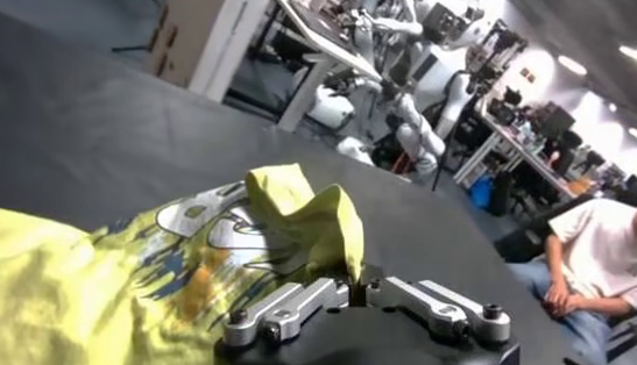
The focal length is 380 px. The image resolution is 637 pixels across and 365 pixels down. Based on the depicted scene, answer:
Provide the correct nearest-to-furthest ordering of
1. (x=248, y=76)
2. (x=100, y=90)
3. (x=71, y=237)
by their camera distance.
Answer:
1. (x=71, y=237)
2. (x=100, y=90)
3. (x=248, y=76)

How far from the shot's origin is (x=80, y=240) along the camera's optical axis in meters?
0.28

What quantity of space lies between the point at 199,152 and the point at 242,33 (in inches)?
31.12

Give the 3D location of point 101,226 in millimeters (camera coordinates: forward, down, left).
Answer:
(311, 35, 171)

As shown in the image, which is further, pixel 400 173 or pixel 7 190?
pixel 400 173

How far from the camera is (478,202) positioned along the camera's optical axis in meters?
3.76

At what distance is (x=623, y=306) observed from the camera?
4.534 ft

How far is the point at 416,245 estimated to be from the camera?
1.964 feet

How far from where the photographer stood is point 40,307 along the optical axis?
0.23 meters

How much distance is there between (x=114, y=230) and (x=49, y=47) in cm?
27.4

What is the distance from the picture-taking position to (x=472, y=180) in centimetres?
393.1

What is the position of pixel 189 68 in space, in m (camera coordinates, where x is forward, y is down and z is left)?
(1.205, -0.355, 0.399)

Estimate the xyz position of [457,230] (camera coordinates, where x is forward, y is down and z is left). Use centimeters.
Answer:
(75.0, 9.6, -27.7)

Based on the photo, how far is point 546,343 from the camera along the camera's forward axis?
603 millimetres

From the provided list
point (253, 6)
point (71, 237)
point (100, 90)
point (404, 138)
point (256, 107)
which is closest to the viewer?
point (71, 237)

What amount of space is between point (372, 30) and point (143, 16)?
63.30 inches

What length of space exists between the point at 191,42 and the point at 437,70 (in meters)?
1.29

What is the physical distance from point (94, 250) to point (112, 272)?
0.088 feet

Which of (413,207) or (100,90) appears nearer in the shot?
(100,90)

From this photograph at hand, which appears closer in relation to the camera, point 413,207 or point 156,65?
point 413,207

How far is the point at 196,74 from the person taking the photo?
1.16 meters

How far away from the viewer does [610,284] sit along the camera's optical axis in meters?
1.43

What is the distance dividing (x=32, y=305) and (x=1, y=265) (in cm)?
3.3
